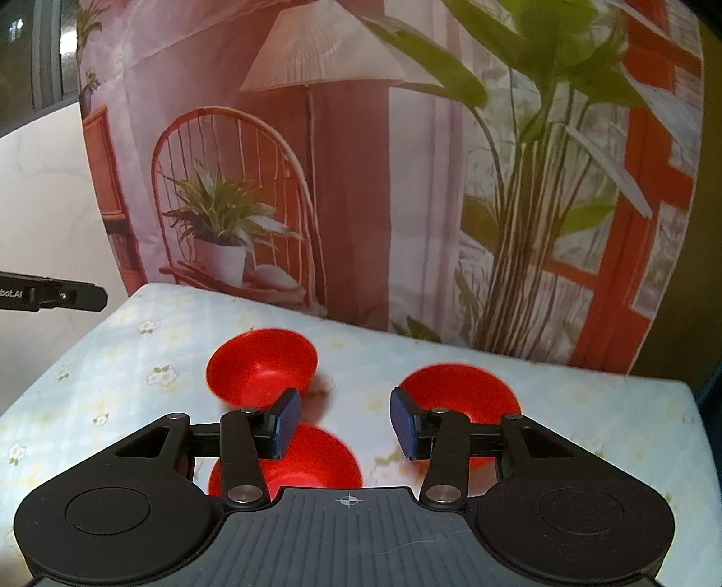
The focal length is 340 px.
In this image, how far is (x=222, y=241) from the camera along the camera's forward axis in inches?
23.45

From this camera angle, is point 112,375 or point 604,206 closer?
point 604,206

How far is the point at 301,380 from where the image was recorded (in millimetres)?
355

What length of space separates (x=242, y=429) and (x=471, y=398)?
0.29 m

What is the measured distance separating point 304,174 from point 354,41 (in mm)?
204

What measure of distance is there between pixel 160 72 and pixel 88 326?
939mm

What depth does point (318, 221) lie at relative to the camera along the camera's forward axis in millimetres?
490

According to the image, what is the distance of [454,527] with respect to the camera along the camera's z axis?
0.155 ft

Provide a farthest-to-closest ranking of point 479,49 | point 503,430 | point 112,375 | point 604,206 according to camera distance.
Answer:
point 112,375
point 604,206
point 479,49
point 503,430

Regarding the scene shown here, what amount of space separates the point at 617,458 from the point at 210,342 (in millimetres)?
536

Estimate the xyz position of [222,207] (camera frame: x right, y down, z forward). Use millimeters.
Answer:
(-223, -193, 554)

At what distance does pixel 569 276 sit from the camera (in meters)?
0.36

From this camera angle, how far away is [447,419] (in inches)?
3.54

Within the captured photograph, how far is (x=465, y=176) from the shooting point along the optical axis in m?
0.36

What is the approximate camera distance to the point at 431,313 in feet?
1.62

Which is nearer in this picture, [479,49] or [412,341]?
[479,49]

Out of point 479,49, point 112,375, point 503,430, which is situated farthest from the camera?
point 112,375

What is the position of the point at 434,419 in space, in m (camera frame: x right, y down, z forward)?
(0.026, 0.031, 0.094)

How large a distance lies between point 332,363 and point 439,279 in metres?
0.19

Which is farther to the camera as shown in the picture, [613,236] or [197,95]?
[197,95]

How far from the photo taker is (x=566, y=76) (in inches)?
9.22

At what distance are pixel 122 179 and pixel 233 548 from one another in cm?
87.3

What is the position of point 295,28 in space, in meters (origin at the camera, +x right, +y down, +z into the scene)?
(-0.068, -0.379, 0.321)
